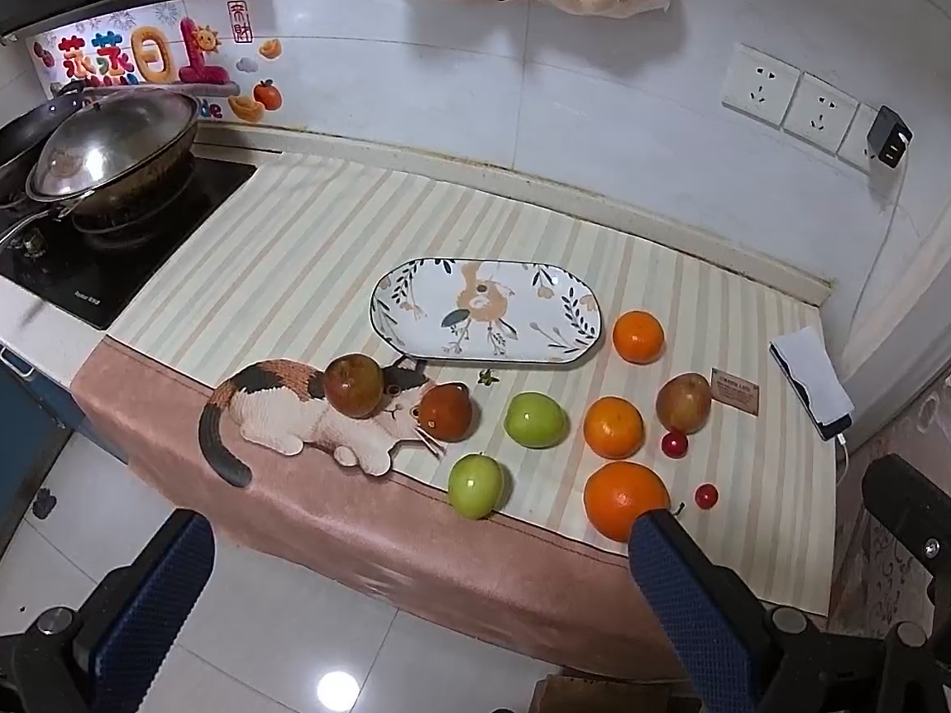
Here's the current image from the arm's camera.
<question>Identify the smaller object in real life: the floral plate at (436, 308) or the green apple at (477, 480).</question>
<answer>The green apple.</answer>
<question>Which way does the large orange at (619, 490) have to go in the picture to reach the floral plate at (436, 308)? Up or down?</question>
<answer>Up.</answer>
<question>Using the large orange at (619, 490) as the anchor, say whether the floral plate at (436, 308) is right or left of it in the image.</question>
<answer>Left.</answer>
